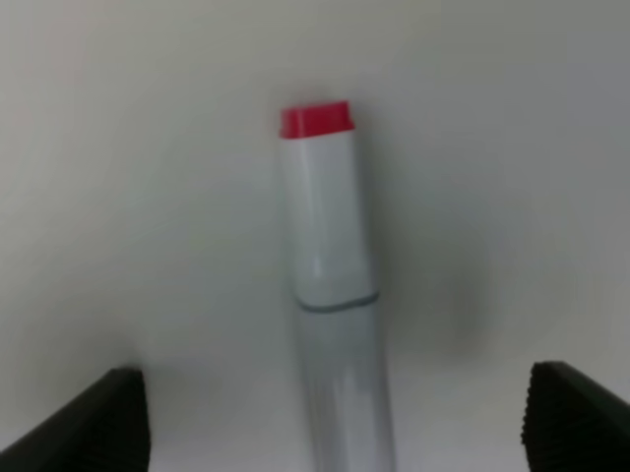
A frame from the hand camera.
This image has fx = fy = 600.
(1) Not the pixel distance, the real one: how far is pixel (168, 282) from pixel (278, 60), in m? Tell me briefly.
Solution: About 0.045 m.
(2) Say whether pixel (439, 33) is located less than 0.18 m from the camera that shot this. Answer yes or no.
Solution: Yes
(3) How far off is pixel (157, 275) from whoever took this picture, in m? Tell me briefly.
Solution: Pixel (157, 275) sits about 0.110 m away.
(4) Find the depth of pixel (278, 60). Report lengths in m. Tell me briefly.
Solution: It's 0.105 m away.
(5) camera to pixel (216, 181) distance pls
Report lengths in m. Tell me briefly.
Solution: Roughly 0.110 m.
(6) I want to know how far pixel (396, 239) is from the camera. Report lengths in m. Tell me briefly.
Solution: That's 0.122 m.
(7) Please compute the straight-line distance between pixel (216, 181) and pixel (439, 33). Report lengths in m. Tell me briefly.
Solution: My estimate is 0.049 m.
